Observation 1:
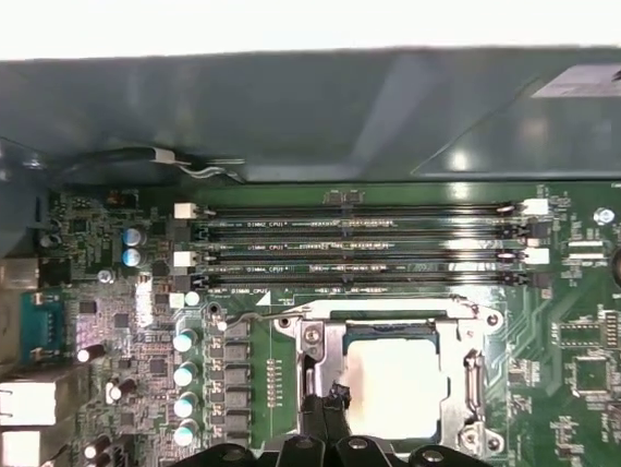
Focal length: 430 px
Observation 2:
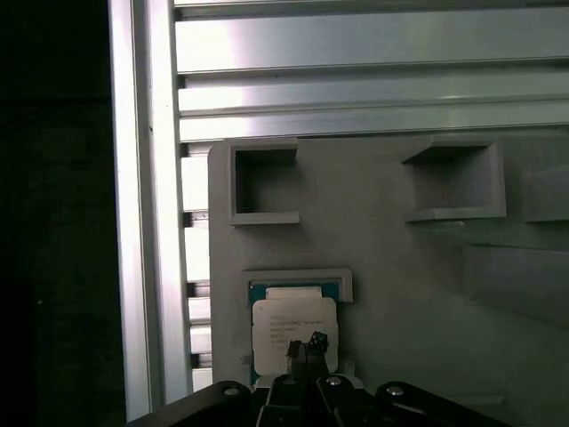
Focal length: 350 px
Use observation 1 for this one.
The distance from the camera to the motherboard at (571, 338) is 201 millimetres.
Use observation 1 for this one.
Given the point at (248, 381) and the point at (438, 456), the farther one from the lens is the point at (248, 381).
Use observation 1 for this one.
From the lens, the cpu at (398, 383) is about 190 millimetres away.
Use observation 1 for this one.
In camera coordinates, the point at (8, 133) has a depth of 122 millimetres.
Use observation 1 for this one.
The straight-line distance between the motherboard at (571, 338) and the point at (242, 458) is 169 millimetres.
